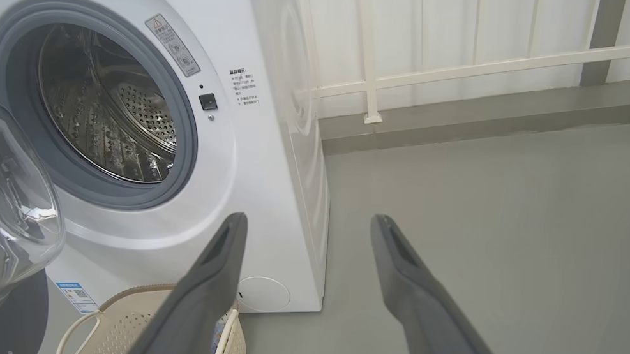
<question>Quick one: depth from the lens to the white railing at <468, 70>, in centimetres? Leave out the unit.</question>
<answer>114.4</answer>
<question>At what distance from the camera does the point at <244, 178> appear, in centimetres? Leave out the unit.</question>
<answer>46.4</answer>
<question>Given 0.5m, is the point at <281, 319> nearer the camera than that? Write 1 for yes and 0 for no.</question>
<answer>0</answer>
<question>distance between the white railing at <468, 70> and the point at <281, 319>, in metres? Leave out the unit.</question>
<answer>1.041</answer>
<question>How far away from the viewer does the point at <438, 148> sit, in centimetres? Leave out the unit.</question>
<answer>113.8</answer>
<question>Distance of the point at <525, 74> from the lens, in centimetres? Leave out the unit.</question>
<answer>120.4</answer>
